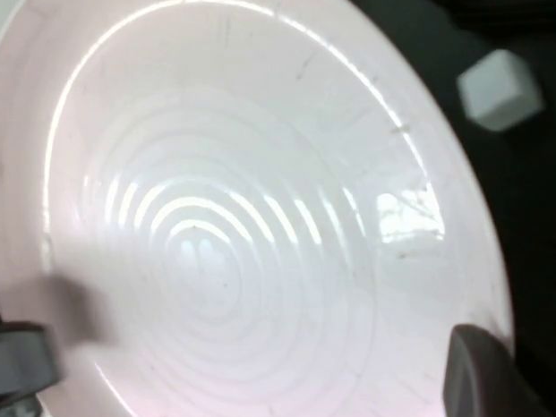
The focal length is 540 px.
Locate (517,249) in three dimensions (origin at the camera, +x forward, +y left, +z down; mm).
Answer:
(350, -154, 26)

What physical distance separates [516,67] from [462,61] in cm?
7.0

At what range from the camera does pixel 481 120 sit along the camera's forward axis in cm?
37.3

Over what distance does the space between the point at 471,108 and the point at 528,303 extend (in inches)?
5.51

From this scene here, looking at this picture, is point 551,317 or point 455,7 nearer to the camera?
point 551,317

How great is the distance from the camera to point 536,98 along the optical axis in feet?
1.172

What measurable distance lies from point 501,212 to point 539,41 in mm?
119

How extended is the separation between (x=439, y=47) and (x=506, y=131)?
10.9cm

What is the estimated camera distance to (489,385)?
3.52 inches

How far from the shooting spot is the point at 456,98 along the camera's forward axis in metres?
0.422

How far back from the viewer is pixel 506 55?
361 millimetres

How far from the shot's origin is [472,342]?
0.342 ft

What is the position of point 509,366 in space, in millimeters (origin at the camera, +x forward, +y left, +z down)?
(95, -40, 28)

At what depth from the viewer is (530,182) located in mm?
356

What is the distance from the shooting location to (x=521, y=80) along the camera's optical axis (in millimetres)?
354

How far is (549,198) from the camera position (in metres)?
0.343

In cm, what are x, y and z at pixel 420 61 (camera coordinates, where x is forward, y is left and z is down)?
(46.2, -12.0, -12.4)

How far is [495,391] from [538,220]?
0.288 m
